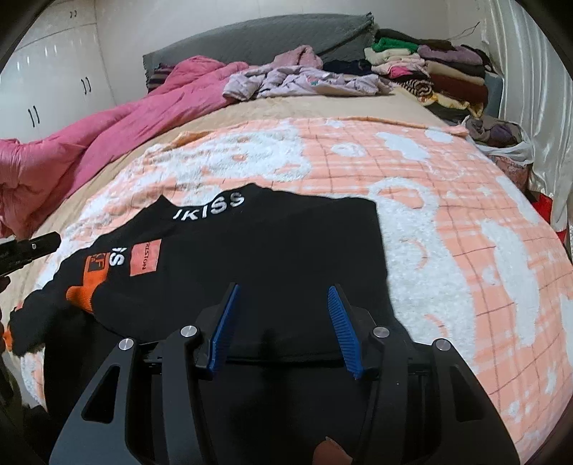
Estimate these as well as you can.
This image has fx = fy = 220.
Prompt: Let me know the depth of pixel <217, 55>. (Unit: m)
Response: Around 1.356 m.

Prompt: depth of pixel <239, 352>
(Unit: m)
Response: It's about 0.143 m away.

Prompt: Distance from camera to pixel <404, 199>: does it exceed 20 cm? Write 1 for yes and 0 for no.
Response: 1

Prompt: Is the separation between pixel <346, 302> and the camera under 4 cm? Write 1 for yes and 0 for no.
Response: 0

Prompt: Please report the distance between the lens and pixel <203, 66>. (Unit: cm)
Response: About 120.3 cm from the camera.

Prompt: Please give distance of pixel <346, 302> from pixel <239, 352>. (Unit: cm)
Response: Just about 9.4 cm.

